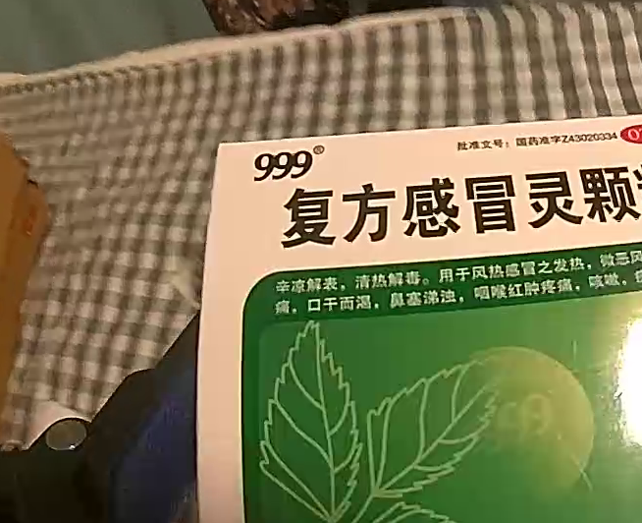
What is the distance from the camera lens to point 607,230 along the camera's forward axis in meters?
0.092

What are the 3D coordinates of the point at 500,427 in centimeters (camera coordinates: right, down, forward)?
(2.5, 2.5, 8.6)

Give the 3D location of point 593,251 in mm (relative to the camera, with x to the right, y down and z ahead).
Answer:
(44, -1, 92)

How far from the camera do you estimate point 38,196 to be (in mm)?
432

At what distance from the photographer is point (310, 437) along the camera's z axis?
91 mm

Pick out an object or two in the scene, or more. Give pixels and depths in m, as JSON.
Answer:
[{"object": "medicine box", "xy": [476, 343], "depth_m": 0.091}]

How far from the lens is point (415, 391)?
0.296 feet

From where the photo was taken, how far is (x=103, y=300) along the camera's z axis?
36.4cm

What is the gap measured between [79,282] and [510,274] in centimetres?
34.5

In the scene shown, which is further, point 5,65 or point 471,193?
point 5,65

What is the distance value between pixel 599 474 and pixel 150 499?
0.216 feet

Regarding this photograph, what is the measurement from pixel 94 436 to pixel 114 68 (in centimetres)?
49.1

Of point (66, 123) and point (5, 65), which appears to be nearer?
point (66, 123)

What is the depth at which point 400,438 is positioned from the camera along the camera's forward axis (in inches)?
3.47

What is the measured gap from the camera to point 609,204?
0.094 m

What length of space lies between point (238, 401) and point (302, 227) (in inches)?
1.23

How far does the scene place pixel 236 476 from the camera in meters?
0.091
